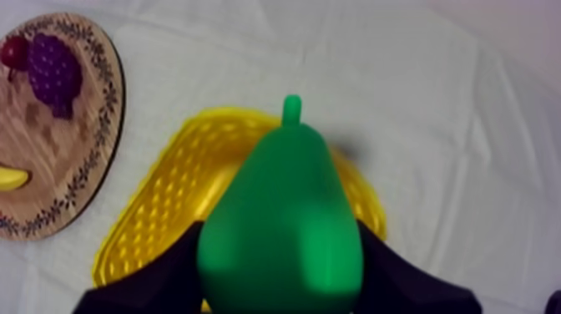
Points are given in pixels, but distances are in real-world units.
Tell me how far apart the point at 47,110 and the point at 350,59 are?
372mm

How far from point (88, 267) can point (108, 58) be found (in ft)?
0.777

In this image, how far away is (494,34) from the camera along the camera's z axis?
381 millimetres

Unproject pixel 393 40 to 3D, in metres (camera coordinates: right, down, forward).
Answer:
(0.130, -0.148, 0.373)

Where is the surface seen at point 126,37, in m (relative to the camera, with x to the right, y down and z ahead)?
(-0.196, -0.145, 0.336)

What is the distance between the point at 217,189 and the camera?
321 mm

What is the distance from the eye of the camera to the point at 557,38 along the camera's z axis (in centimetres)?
32.1

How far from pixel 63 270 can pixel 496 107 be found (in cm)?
58.5

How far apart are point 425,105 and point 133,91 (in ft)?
1.114

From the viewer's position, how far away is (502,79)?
38.7 centimetres

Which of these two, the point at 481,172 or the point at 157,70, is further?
the point at 481,172

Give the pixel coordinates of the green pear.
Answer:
[282, 226]

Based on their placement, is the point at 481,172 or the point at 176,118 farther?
the point at 481,172

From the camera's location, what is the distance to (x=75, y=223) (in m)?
0.300

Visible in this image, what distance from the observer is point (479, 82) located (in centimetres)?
38.1

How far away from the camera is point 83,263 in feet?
0.966

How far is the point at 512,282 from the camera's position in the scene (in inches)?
13.63

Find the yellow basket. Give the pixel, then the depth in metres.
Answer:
[179, 196], 0.283 metres

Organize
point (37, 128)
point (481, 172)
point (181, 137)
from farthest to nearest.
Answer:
point (481, 172), point (37, 128), point (181, 137)
